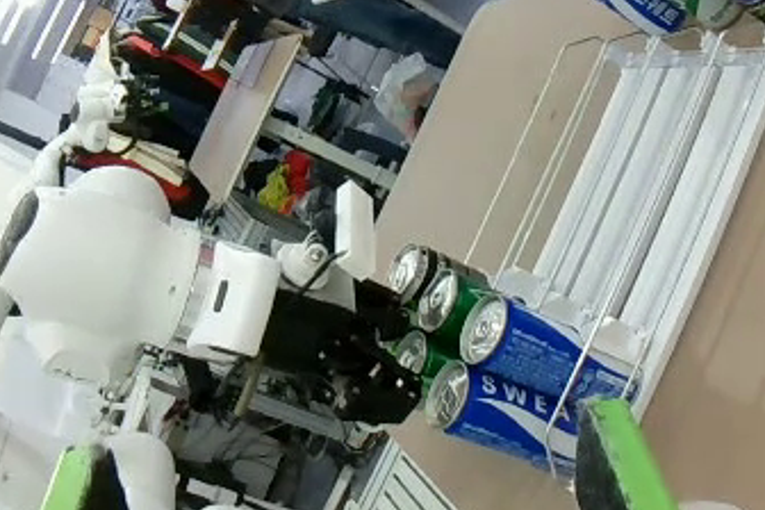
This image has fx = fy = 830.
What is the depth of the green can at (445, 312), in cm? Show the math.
True span ~ 5.3 cm
Endpoints: (430, 335), (468, 278)
Apparent span = sqrt((468 - 430)**2 + (335 - 278)**2) = 69 px
Depth = focal length * true span / apparent span = 830 * 5.3 / 69 = 63.8 cm
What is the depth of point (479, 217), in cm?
95.6
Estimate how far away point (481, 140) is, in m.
1.035
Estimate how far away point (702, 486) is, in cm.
51.1
